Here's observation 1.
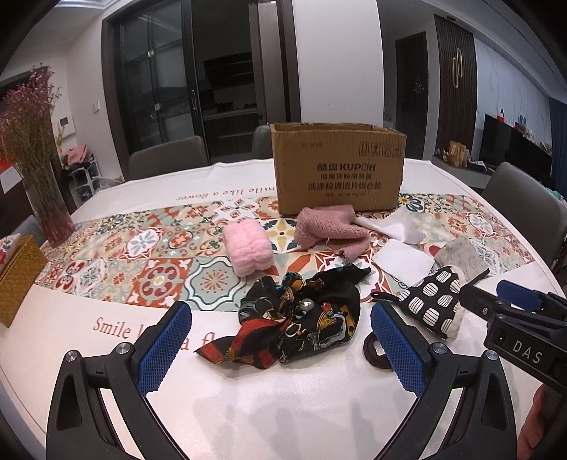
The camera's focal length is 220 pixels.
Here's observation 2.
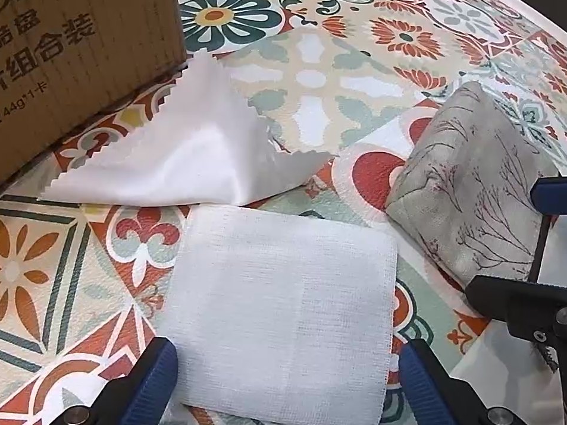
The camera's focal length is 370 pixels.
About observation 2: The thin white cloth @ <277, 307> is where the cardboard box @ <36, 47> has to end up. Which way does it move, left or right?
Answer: right
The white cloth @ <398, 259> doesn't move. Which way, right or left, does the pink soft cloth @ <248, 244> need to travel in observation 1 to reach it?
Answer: right
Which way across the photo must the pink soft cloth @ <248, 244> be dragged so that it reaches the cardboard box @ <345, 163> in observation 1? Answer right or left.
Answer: right
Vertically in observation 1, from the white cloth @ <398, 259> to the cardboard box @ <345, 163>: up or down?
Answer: up
